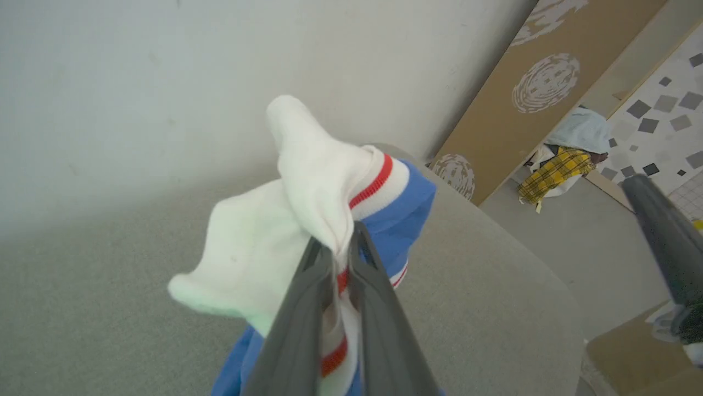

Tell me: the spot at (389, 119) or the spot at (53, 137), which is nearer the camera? spot at (53, 137)
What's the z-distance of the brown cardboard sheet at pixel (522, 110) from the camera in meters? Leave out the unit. 0.771
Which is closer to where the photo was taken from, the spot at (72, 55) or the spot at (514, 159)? spot at (72, 55)
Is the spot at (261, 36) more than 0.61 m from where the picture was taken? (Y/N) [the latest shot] N
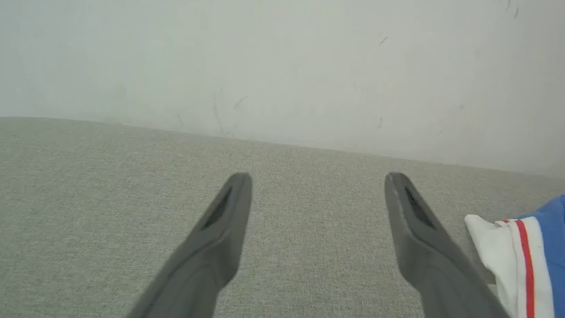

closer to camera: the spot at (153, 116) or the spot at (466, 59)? spot at (466, 59)
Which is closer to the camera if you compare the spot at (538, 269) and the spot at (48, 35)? spot at (538, 269)
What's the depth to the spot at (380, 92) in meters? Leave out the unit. 0.511
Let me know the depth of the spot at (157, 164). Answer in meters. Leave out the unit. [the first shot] 0.390
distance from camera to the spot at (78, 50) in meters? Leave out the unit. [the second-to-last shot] 0.251
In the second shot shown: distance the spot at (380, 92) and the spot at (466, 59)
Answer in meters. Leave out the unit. 0.137
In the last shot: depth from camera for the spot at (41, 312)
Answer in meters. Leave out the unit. 0.211
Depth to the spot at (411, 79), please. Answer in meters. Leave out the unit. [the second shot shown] 0.495
